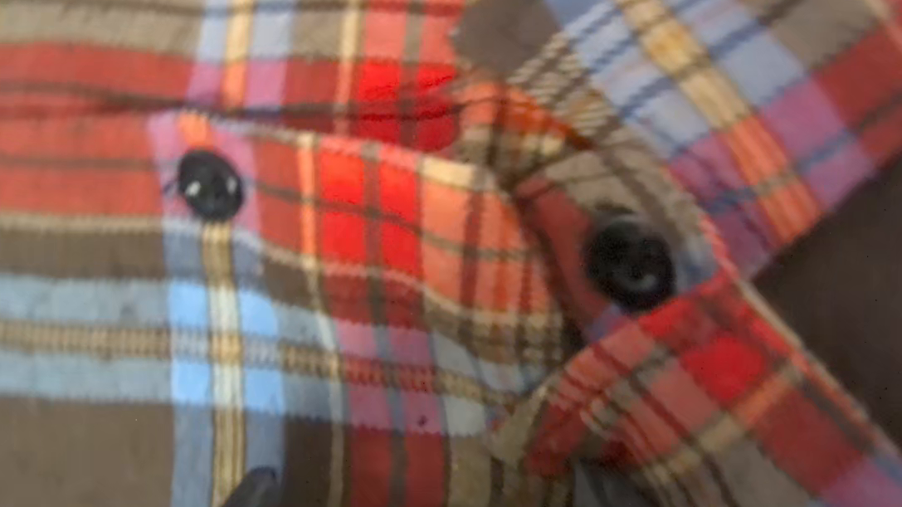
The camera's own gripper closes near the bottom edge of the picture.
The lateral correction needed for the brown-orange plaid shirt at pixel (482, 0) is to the right.
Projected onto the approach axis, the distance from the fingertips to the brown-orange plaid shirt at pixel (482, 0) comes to 0.04 m.
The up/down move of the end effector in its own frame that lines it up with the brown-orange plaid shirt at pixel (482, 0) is 0.07 m up.
